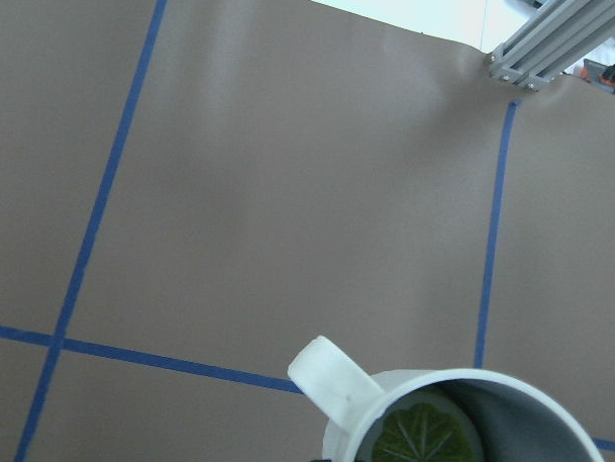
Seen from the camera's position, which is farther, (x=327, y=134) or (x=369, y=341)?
(x=327, y=134)

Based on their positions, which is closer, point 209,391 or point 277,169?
point 209,391

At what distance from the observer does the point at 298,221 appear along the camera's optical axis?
0.472 m

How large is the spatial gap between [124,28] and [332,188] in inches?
10.39

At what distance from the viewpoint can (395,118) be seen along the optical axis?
20.16 inches

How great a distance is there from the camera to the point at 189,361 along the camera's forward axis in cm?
42.9

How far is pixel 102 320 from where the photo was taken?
16.59 inches

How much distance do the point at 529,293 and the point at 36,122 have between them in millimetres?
526

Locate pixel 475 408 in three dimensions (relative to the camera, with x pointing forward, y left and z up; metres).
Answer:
(0.226, -0.081, -0.086)

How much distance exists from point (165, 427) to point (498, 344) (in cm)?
33.8

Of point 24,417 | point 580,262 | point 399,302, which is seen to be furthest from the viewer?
point 580,262

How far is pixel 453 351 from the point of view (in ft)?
1.571

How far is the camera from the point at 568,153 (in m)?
0.547

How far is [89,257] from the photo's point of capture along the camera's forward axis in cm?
42.9

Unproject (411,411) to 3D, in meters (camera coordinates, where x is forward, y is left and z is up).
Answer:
(0.227, -0.050, -0.088)

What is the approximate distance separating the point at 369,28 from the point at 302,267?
10.93 inches

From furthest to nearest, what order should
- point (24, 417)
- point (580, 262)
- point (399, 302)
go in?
point (580, 262) → point (399, 302) → point (24, 417)

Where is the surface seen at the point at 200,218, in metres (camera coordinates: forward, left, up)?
(0.454, 0.103, 0.012)

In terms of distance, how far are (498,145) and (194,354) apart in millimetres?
395

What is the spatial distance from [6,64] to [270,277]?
0.323m

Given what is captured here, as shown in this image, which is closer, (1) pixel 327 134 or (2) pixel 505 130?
(1) pixel 327 134

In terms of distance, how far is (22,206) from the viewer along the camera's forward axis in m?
0.425

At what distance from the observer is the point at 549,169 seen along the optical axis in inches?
21.20
